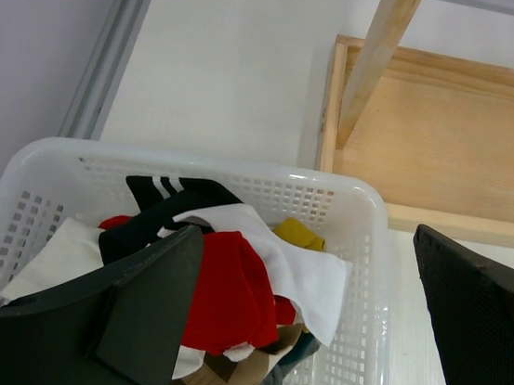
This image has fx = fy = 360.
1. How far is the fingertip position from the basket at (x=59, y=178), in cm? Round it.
31 cm.
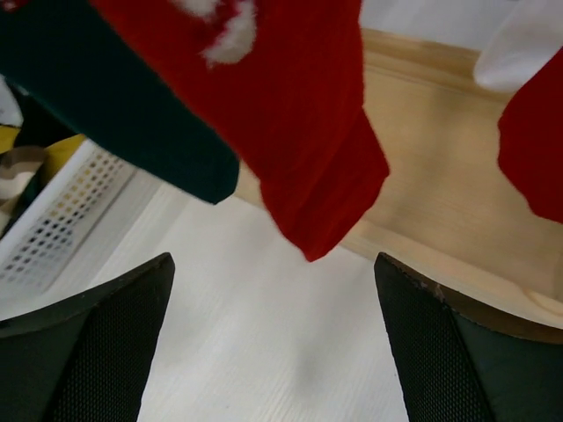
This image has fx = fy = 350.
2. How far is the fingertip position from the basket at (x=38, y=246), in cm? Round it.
31 cm.
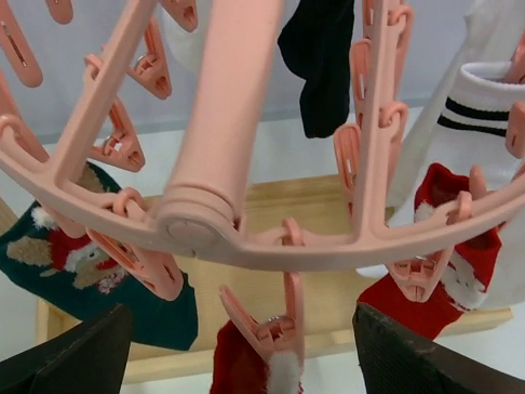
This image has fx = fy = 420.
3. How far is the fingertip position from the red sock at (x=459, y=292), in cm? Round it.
16 cm.
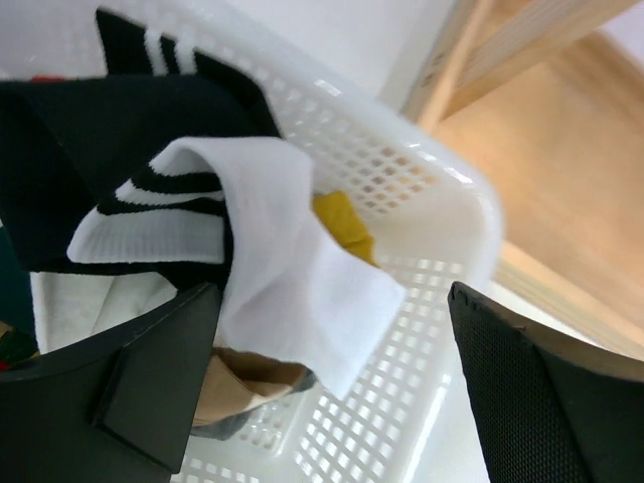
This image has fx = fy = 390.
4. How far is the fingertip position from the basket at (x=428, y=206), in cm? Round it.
13 cm.
